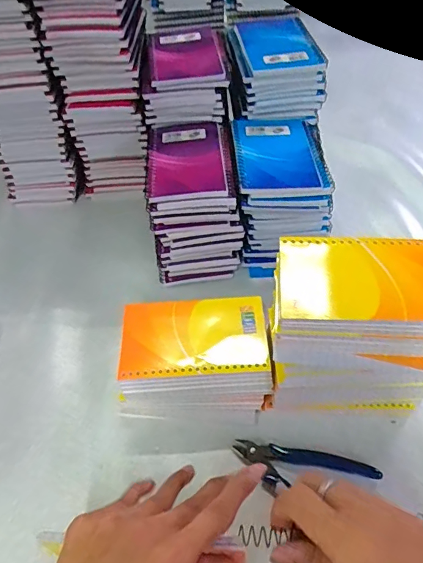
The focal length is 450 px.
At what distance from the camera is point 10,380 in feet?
1.47

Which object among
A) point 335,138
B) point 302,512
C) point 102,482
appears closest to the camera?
point 302,512

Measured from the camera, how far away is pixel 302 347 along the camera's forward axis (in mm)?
324

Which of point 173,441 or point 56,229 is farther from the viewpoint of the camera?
point 56,229

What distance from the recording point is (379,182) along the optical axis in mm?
595

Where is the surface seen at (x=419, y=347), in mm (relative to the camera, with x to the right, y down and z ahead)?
(145, 46, 313)

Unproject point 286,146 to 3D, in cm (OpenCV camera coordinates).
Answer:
(8.3, -14.9, 49.3)

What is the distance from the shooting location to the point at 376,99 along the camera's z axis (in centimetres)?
76.4

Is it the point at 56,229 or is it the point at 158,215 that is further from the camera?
the point at 56,229

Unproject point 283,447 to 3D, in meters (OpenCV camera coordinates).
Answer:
(0.063, 0.145, 0.391)

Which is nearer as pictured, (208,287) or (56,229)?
(208,287)

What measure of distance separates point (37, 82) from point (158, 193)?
21.1cm

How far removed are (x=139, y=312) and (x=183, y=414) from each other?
10.2 cm

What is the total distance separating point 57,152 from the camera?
583 mm

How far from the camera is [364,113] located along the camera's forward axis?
2.389 feet

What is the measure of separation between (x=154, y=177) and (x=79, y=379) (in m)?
0.22

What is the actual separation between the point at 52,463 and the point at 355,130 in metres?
0.61

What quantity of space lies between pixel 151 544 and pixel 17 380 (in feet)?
0.88

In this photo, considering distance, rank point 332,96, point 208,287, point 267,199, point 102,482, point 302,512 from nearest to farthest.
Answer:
point 302,512
point 102,482
point 267,199
point 208,287
point 332,96

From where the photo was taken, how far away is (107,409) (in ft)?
1.39

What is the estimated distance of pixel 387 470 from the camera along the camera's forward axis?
371 mm

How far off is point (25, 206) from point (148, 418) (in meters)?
0.38

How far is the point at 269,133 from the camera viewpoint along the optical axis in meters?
0.52
